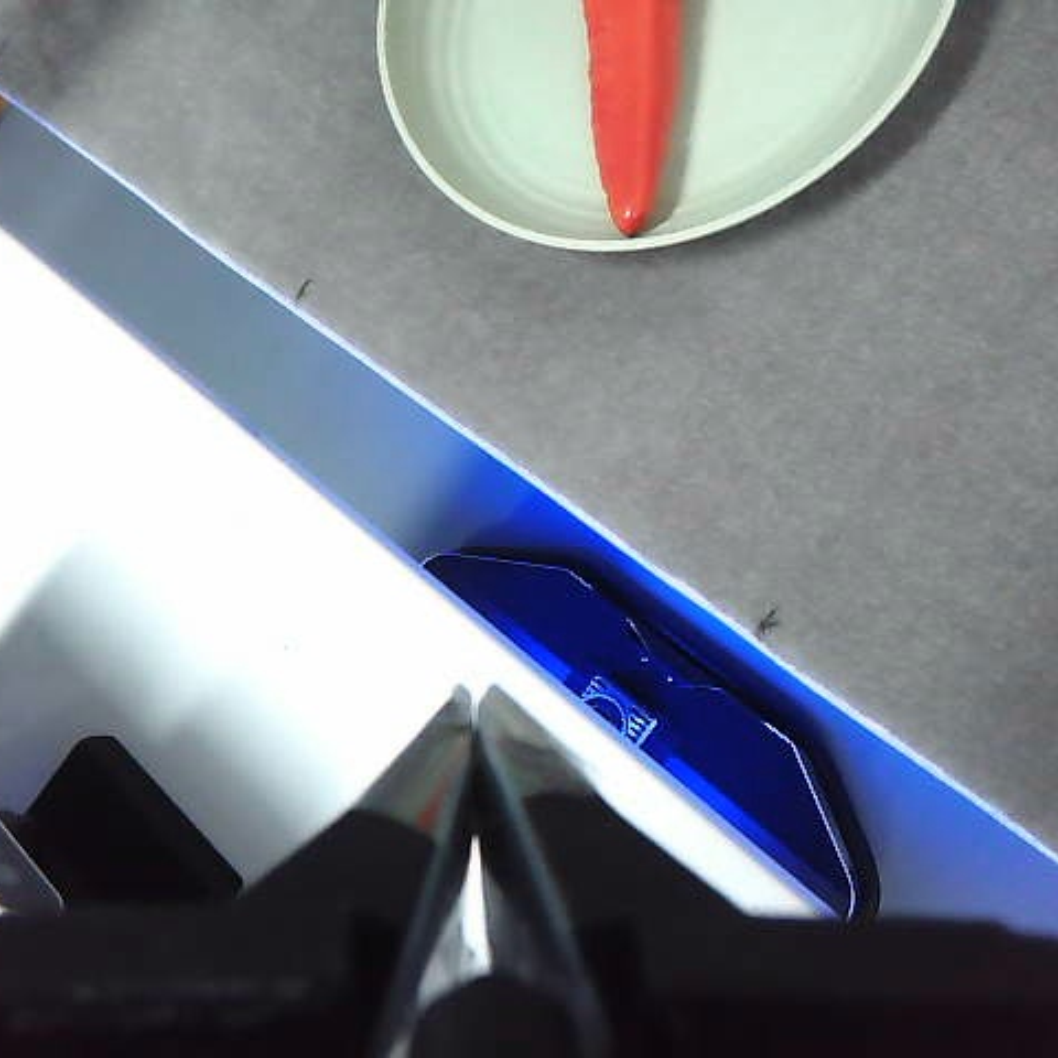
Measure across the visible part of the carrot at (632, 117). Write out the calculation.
Actual size ≈ 2.6 cm
Endpoints: (591, 117), (671, 117)
Size in pixels = 671 − 591 = 80 px
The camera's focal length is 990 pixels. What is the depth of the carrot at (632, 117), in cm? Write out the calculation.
Distance = focal length × actual size ÷ size in pixels = 990 × 2.6 ÷ 80 = 32.2 cm
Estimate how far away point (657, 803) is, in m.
0.31
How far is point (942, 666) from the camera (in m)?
0.29
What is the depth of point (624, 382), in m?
0.34
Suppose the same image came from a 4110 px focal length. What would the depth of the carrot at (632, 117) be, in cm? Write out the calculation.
Distance = focal length × actual size ÷ size in pixels = 4110 × 2.6 ÷ 80 = 133.6 cm
